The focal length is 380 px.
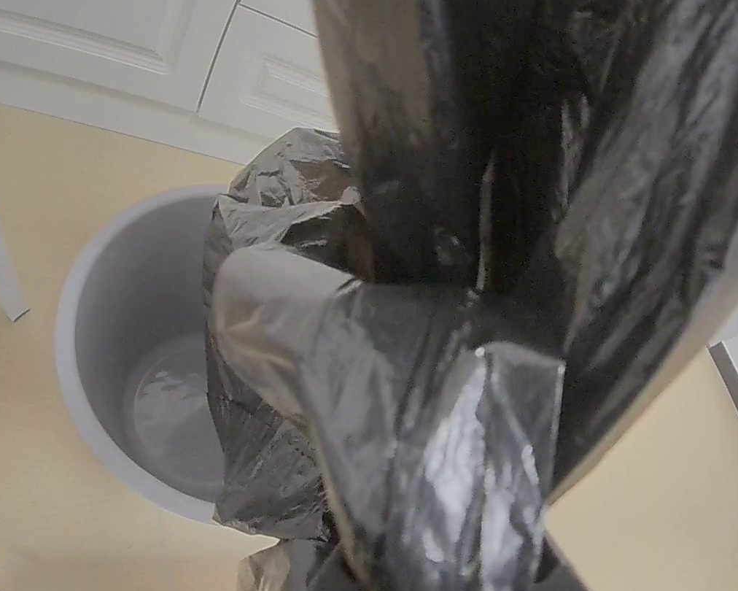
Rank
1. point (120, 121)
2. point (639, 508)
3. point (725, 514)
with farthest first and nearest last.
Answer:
point (725, 514), point (639, 508), point (120, 121)

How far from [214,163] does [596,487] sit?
0.943 meters

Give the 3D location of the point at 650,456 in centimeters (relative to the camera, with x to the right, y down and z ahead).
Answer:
(72.0, 45.9, 79.7)

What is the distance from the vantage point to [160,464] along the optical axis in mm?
364

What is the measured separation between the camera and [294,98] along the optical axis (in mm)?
507

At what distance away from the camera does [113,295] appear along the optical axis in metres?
0.248

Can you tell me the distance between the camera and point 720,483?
91.8 cm

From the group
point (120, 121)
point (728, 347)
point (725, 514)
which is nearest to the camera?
point (120, 121)

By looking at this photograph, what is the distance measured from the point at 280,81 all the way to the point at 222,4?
0.434ft

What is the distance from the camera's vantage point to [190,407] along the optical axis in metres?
0.410

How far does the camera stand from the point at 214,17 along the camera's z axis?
0.381 m

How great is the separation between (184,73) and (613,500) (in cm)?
108.3

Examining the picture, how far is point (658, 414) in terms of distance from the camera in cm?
92.0

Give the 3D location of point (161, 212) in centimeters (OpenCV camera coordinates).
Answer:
(-14.4, -5.2, 24.5)

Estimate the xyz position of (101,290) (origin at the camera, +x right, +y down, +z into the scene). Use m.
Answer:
(-0.173, 0.001, 0.224)

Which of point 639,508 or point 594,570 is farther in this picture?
point 639,508

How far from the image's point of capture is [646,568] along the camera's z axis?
1.941 feet

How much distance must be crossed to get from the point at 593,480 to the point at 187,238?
824mm

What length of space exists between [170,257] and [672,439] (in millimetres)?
1307

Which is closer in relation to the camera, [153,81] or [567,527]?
[153,81]

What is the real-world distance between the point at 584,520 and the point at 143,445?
2.368 ft

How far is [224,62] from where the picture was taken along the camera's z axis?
439 mm

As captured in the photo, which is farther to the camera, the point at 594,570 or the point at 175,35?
the point at 594,570
